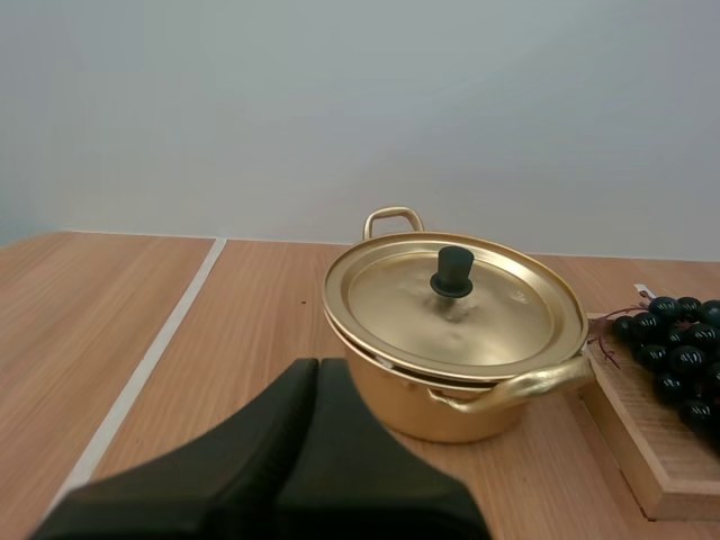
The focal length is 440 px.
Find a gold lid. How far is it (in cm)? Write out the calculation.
Position in the image: (521, 321)
Edge pixels: (335, 261), (575, 353)
Size in the image = √((575 - 335)² + (353 - 261)²) = 257 px
Actual size ≈ 16.6 cm
Distance = focal length × actual size / size in the image = 440 × 16.6 / 257 = 28.4 cm
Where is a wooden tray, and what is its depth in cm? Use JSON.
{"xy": [671, 469], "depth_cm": 25.6}
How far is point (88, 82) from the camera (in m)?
0.411
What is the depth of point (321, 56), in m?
0.400
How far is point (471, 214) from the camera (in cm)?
48.2
